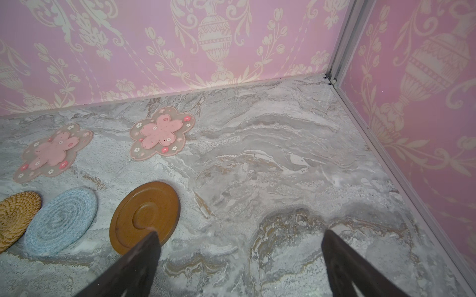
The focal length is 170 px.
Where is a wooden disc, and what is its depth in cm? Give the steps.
Pixel: (147, 210)
Opposite edges: (110, 224), (180, 208)
Apparent size = √((180 - 110)² + (224 - 208)²) = 72 px
True size ≈ 11.2 cm
Distance from the camera = focal length × true size / apparent size = 170 × 11.2 / 72 = 26.4 cm
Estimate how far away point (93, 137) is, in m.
0.40
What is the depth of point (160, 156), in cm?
35.2
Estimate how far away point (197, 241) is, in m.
0.25
